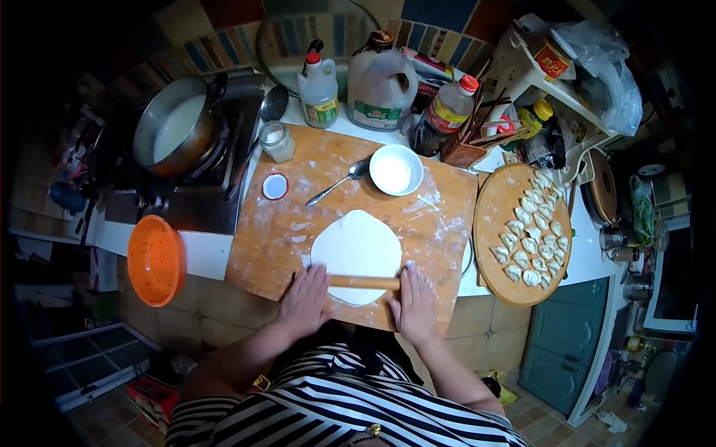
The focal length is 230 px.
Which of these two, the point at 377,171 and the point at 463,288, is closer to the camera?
the point at 377,171

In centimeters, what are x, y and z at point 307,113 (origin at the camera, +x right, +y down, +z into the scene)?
(-11.7, -26.2, 48.3)

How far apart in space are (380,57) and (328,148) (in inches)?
10.33

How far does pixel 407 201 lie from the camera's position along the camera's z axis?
52.9 cm

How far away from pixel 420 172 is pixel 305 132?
301 mm

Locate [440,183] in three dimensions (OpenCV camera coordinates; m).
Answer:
(0.206, -0.105, 0.540)

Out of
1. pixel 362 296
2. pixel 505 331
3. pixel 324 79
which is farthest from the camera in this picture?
pixel 505 331

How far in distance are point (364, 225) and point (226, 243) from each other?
1.165ft

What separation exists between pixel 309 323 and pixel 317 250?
0.161 meters

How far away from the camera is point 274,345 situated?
377 mm

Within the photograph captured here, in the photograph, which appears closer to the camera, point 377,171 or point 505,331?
point 377,171

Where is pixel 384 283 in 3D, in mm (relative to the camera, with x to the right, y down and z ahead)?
(56, 124, 481)

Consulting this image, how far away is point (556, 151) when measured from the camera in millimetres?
433

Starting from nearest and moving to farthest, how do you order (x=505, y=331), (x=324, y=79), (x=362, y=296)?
(x=324, y=79) → (x=362, y=296) → (x=505, y=331)

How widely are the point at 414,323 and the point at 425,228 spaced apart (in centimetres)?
21.9

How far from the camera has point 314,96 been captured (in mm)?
428

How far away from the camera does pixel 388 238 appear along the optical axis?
1.673 feet

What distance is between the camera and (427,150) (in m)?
0.515

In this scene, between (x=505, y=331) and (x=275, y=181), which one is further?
(x=505, y=331)

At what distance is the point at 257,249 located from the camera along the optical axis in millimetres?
501

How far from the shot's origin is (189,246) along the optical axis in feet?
1.679

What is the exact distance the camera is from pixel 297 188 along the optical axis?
521 mm

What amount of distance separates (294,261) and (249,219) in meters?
0.151
